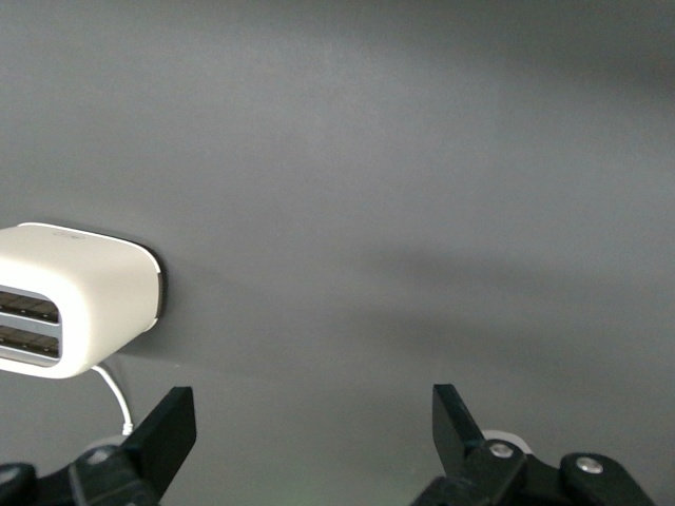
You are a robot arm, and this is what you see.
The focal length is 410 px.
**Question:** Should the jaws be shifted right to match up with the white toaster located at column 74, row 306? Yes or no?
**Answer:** no

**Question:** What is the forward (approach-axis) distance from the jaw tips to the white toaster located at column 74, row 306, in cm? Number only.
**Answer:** 26.0

